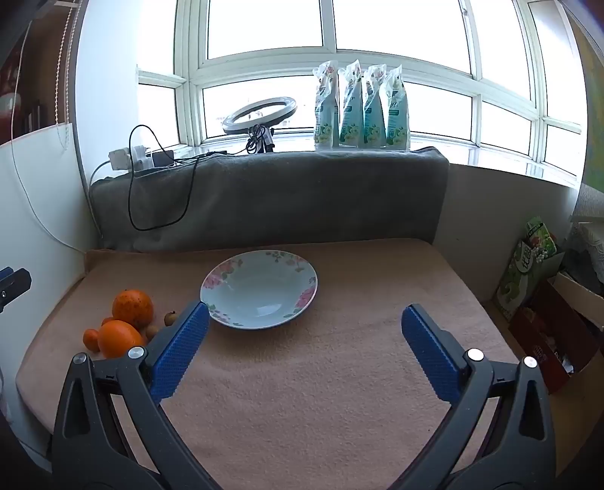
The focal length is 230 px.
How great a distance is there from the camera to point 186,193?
39.9 centimetres

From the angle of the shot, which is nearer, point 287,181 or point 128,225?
point 287,181

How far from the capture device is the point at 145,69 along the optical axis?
1.757ft

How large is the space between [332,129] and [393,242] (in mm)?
301

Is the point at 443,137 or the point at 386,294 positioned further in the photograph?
the point at 443,137

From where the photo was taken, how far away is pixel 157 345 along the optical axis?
6.9 centimetres

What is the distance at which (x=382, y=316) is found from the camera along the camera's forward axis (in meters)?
0.30

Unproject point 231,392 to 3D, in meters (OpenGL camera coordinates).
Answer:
(-0.081, -0.173, -0.208)

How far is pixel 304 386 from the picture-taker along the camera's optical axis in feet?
0.71

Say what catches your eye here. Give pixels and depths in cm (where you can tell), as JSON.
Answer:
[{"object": "grey blanket", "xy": [283, 196], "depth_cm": 40.7}, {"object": "flowered plate", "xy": [227, 279], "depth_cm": 37.2}, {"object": "wide window", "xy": [339, 30]}, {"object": "ring light", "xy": [260, 113]}]

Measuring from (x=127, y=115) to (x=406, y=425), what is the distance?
962mm

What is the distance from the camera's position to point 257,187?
0.39m

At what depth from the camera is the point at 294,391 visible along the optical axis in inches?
8.37

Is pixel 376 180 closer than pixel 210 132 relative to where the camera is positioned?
Yes

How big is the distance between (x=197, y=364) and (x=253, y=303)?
12.8cm

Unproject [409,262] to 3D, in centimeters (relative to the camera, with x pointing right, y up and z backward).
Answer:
(19.8, -4.6, -40.4)

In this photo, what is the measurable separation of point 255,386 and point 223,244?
290 mm

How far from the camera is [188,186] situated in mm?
394
